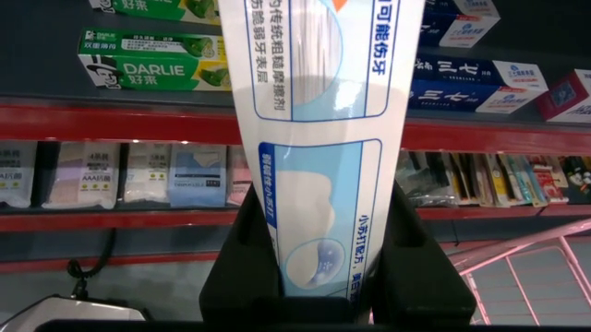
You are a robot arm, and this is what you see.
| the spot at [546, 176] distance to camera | 95.2 centimetres |
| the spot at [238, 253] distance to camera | 8.1 centimetres |
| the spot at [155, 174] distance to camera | 67.7 centimetres |
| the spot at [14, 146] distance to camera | 62.9 centimetres |
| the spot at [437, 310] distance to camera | 6.6 centimetres |
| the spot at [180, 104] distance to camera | 31.4 centimetres |
